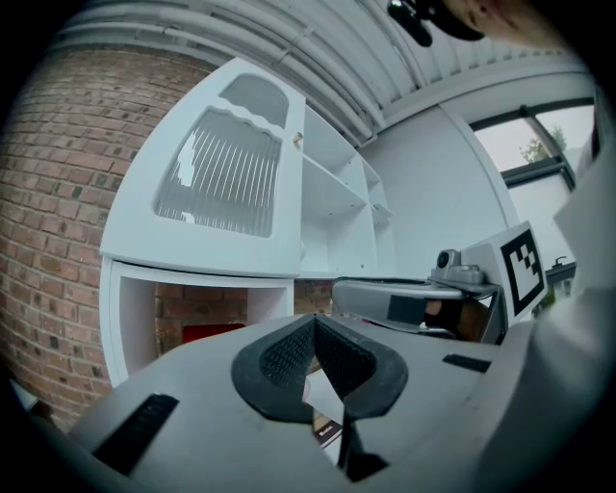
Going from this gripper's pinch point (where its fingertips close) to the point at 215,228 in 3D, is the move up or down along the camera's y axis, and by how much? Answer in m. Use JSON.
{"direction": "up", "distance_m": 0.075}

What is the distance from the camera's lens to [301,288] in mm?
650

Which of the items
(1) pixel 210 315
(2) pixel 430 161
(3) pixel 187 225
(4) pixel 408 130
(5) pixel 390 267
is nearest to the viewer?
(3) pixel 187 225

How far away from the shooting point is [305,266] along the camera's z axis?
0.61 m

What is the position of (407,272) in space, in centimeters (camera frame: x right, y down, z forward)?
(71.7, 21.4, 94.2)

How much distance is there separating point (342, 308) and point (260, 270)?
144 millimetres

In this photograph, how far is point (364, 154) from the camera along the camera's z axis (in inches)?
53.78

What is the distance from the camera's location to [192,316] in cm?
34.7

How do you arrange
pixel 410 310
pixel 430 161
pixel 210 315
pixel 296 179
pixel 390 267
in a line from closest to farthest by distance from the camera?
pixel 410 310
pixel 296 179
pixel 210 315
pixel 390 267
pixel 430 161

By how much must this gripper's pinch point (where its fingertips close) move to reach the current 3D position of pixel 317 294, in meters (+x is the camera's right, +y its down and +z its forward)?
(0.027, 0.200, 0.597)

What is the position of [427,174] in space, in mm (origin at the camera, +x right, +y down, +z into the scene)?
(940, -555, 908)

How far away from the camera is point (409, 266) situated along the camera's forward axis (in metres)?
0.94

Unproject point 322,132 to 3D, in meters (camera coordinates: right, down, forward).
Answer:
(0.058, -0.511, 0.566)

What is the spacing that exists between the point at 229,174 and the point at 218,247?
0.419ft

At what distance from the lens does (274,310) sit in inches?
11.10

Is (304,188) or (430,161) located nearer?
(304,188)

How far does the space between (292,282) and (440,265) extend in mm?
231

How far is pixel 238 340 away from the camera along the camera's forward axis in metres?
0.07

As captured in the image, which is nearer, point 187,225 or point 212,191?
point 187,225

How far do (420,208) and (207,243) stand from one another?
1271 mm

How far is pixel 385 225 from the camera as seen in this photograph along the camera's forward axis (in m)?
0.80

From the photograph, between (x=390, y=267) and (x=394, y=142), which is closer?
(x=390, y=267)

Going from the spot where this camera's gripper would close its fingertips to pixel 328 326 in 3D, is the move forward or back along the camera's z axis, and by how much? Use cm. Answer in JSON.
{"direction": "back", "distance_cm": 2.1}

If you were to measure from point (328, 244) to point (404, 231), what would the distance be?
0.70 metres

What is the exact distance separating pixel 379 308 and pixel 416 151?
1516 millimetres

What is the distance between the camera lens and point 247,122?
0.803 ft

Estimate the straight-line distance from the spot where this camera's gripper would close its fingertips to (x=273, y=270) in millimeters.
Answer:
137
